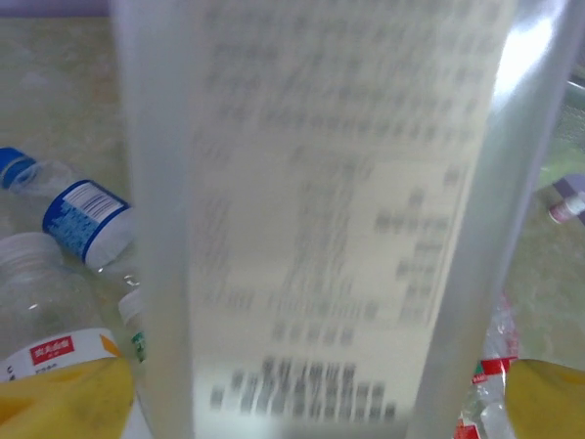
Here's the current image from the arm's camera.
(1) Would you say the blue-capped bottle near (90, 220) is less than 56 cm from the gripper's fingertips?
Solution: yes
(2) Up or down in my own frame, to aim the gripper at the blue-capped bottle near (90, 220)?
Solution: down
